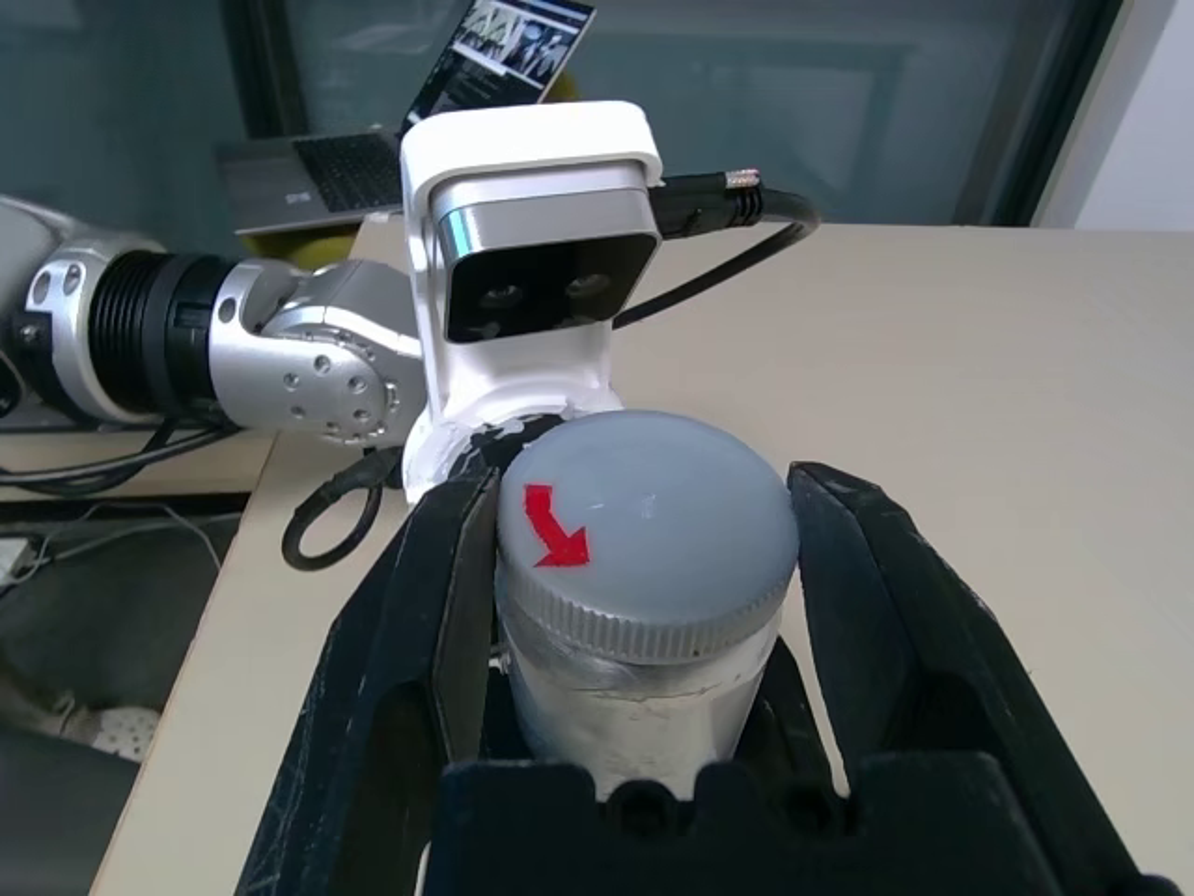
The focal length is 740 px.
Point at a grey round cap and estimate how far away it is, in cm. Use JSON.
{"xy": [648, 531], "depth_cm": 11.9}
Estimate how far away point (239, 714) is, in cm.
28.4
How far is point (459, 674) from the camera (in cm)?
9.2
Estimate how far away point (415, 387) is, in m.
0.247
